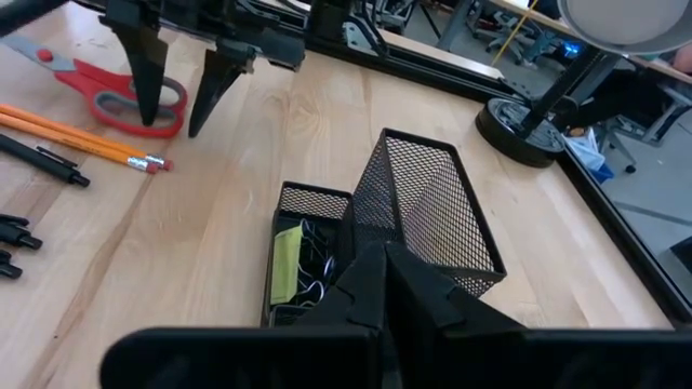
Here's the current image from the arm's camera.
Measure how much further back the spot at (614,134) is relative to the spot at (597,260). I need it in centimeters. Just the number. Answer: 234.8
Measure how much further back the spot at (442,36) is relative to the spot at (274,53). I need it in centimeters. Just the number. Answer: 212.8
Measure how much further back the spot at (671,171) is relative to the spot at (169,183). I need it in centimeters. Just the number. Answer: 278.0
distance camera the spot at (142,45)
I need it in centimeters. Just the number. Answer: 25.8
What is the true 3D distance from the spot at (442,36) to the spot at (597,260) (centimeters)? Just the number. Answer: 236.8
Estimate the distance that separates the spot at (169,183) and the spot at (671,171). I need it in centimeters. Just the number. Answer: 407.5
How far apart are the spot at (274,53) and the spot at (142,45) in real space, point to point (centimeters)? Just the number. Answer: 9.7
